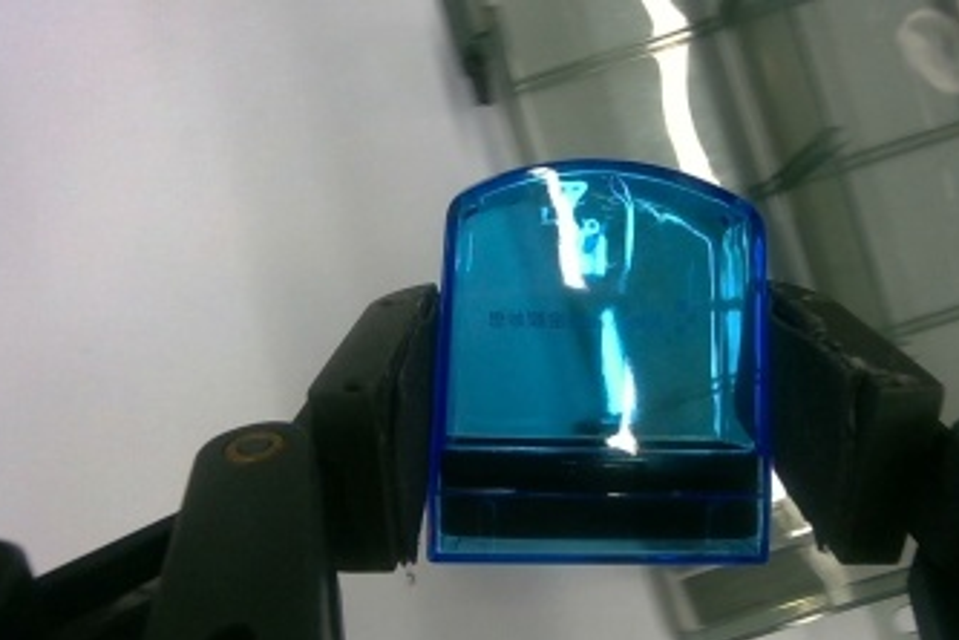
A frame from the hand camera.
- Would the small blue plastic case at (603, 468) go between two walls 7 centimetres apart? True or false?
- True
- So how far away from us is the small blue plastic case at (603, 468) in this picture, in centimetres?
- About 8.4 centimetres from the camera.
